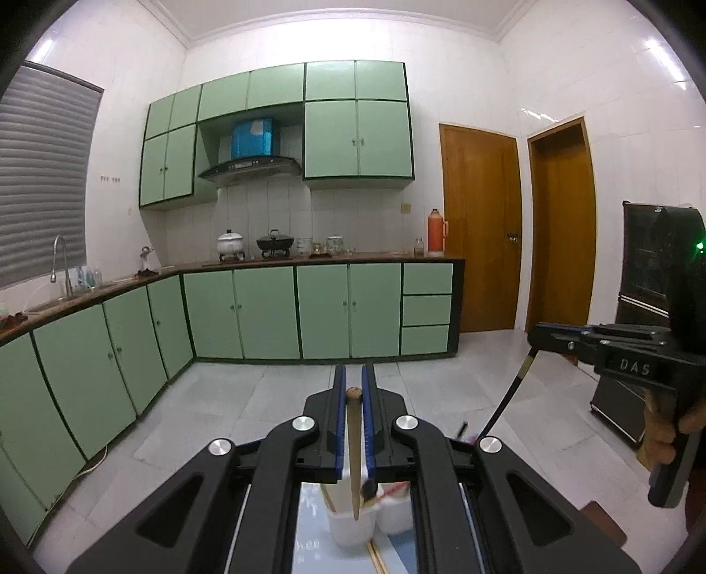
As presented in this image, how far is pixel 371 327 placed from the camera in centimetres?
193.0

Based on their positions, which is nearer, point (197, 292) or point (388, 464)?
point (388, 464)

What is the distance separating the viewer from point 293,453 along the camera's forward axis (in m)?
0.06

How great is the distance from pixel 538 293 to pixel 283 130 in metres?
2.96

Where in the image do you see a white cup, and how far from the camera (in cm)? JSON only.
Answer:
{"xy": [353, 527], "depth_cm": 27.5}

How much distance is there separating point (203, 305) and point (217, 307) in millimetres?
129

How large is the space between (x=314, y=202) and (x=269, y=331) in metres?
1.15

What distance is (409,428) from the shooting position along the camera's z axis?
2.91 inches

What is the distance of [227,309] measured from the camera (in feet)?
6.17

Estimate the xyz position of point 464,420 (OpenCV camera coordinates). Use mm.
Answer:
(607, 657, 1287)

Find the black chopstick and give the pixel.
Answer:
(507, 397)

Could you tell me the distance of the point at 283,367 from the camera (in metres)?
1.97

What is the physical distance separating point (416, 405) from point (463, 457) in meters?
1.55

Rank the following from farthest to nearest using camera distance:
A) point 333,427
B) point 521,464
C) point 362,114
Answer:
point 362,114, point 333,427, point 521,464

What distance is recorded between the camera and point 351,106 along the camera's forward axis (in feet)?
5.32

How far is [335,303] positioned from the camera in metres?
1.88

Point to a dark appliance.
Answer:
[644,256]

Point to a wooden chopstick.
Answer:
(354, 441)

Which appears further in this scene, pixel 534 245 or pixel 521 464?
pixel 534 245

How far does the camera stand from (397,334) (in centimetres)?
194.6

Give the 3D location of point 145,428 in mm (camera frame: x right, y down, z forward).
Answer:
(-1207, 743, 1094)
